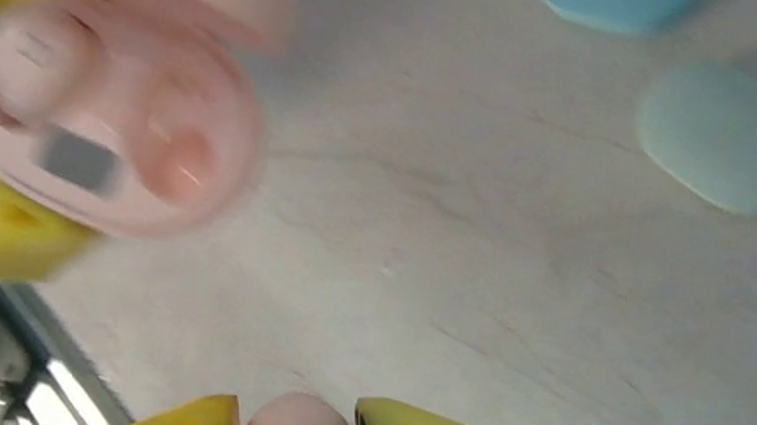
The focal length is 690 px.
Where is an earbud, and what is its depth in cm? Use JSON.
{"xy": [37, 64], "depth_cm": 12.3}
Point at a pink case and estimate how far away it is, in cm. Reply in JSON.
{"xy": [130, 134], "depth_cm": 12.4}
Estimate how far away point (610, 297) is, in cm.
26.6
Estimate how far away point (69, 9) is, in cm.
12.8
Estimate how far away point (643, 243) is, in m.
0.26
